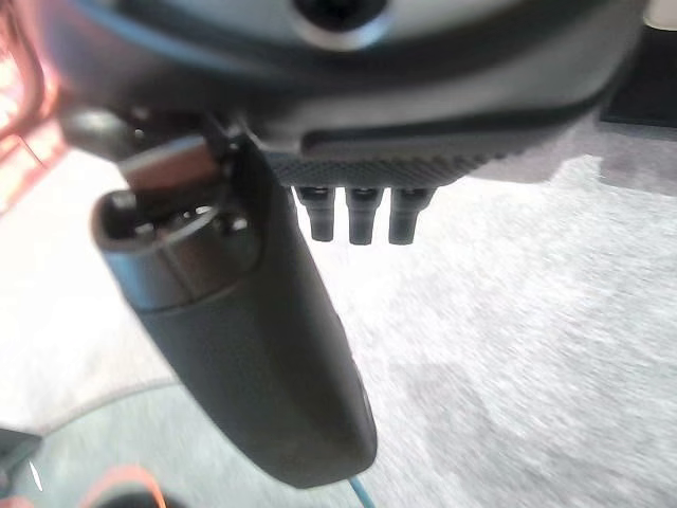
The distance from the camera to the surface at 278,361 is 6.3 centimeters.
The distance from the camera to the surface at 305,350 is 6.6 centimeters.
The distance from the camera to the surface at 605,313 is 45.2 centimeters.
